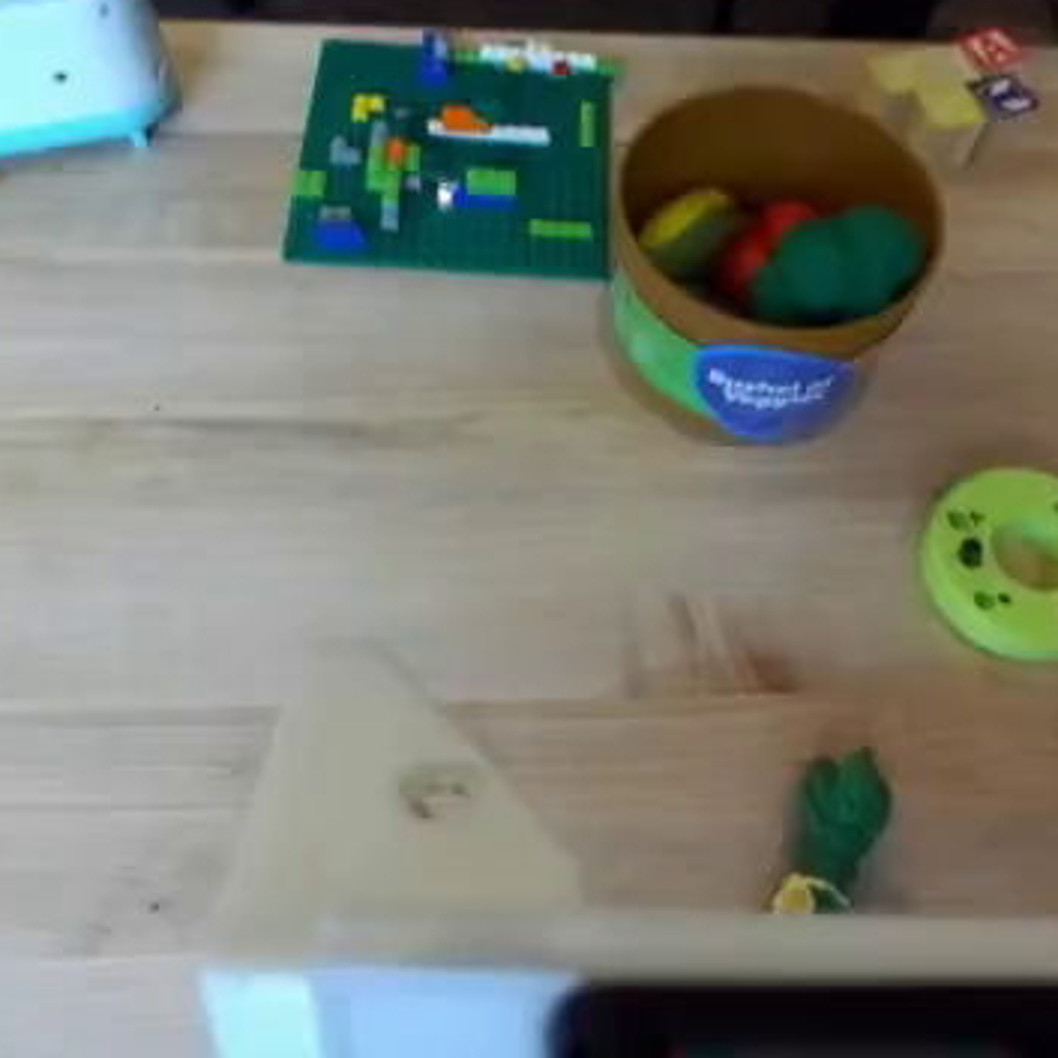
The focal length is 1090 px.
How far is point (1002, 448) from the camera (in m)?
0.522
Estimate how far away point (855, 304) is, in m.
0.434
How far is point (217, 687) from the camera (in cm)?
43.7
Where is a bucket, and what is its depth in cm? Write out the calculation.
Pixel: (753, 382)
Opposite edges: (777, 88), (777, 442)
Apparent size = 442 - 88 = 354 px
Physical size ≈ 15.8 cm
Depth = focal length * physical size / apparent size = 1090 * 15.8 / 354 = 48.6 cm
